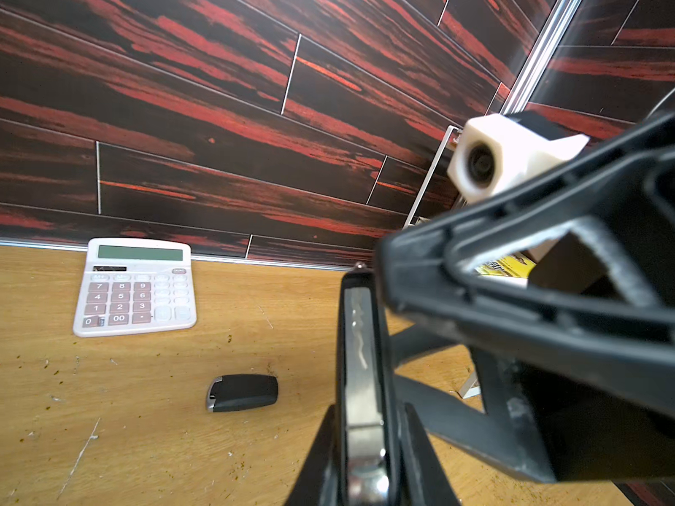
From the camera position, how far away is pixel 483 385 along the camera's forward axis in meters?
0.113

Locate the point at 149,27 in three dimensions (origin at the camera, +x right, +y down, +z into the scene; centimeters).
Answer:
(-23.2, -26.6, 38.6)

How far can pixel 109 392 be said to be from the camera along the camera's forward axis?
31.1 centimetres

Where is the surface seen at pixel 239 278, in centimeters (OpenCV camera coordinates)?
(-17.0, 4.4, 52.4)

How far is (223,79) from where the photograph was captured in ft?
1.445

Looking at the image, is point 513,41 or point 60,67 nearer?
point 60,67

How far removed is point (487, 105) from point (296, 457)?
74.3cm

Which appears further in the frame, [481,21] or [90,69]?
[481,21]

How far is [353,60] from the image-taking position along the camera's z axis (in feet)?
1.597

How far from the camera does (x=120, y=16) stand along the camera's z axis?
1.222 ft

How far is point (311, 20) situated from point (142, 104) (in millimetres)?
268

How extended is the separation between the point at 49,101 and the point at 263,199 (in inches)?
11.27

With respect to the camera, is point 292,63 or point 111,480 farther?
point 292,63

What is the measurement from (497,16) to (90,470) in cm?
85.5

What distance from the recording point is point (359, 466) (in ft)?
0.183

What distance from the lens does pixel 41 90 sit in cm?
38.6

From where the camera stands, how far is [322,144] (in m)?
0.546
